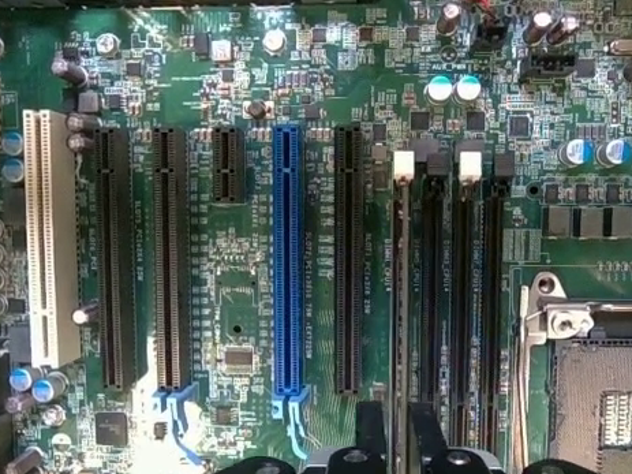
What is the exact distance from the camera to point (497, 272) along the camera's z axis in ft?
0.583

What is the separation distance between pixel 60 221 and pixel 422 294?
125 mm

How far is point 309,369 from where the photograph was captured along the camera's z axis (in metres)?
0.190

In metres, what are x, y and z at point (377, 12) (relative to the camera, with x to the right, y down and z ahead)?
(0.021, -0.076, 0.183)

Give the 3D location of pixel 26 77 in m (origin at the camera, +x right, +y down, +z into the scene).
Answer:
(-0.102, -0.056, 0.197)

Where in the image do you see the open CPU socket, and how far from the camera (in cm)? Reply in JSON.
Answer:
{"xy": [623, 414], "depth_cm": 17.5}

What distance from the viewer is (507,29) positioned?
160 mm

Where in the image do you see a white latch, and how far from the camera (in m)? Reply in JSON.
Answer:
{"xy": [404, 167], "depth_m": 0.164}

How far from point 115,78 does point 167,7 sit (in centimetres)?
3.0

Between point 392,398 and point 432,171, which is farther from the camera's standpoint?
point 392,398

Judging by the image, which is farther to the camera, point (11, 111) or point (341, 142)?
point (11, 111)

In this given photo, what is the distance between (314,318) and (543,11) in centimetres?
13.0

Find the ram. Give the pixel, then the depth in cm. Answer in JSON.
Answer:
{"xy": [401, 373], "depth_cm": 18.3}

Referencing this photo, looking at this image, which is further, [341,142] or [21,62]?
[21,62]

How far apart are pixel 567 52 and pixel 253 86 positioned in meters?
0.104

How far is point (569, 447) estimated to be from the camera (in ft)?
0.582

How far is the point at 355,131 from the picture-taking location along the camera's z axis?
0.174 meters

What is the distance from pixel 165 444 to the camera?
197 mm

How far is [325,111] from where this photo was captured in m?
0.186

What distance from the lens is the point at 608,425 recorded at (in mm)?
176
